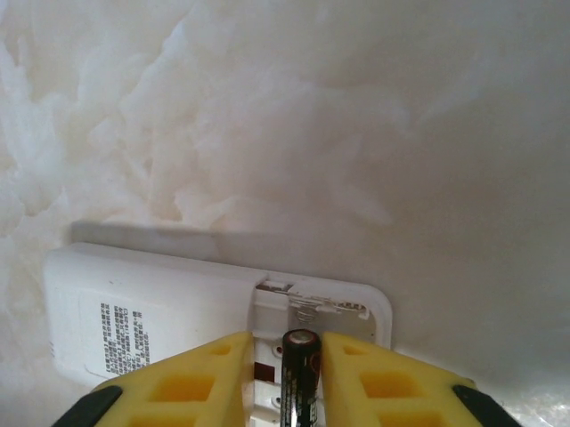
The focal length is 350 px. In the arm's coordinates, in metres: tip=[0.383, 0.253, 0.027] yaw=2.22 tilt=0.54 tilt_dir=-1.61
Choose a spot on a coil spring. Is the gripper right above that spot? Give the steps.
Coil spring: pixel (307, 309)
Where the gripper would land: (287, 349)
Error right in the picture ≈ 0.004 m
Error up in the picture ≈ 0.011 m
Picture right, in the arm's axes = (cos(yaw), sin(yaw)) = (cos(2.22), sin(2.22)) = (-0.605, 0.797)
Picture up, in the arm's axes = (-sin(yaw), cos(yaw)) = (-0.797, -0.605)
Move = error right × picture right + error up × picture up = 0.004 × (-0.605, 0.797) + 0.011 × (-0.797, -0.605) = (-0.011, -0.003) m
Target = tip + move = (0.383, 0.253) + (-0.011, -0.003) = (0.372, 0.250) m
Distance to move = √((-0.011)² + (-0.003)²) = 0.011 m
Lined up (within 0.02 m)? 0.011 < 0.02, so yes
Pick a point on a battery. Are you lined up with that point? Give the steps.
Battery: pixel (301, 351)
Where the gripper would land: (287, 349)
Error right in the picture ≈ 0.005 m
Error up in the picture ≈ 0.002 m
Picture right, in the arm's axes = (cos(yaw), sin(yaw)) = (cos(2.22), sin(2.22)) = (-0.605, 0.797)
Picture up, in the arm's axes = (-sin(yaw), cos(yaw)) = (-0.797, -0.605)
Move = error right × picture right + error up × picture up = 0.005 × (-0.605, 0.797) + 0.002 × (-0.797, -0.605) = (-0.005, 0.003) m
Target = tip + move = (0.383, 0.253) + (-0.005, 0.003) = (0.378, 0.256) m
Distance to move = √((-0.005)² + 0.003²) = 0.006 m
Lined up (within 0.02 m)? 0.006 < 0.02, so yes
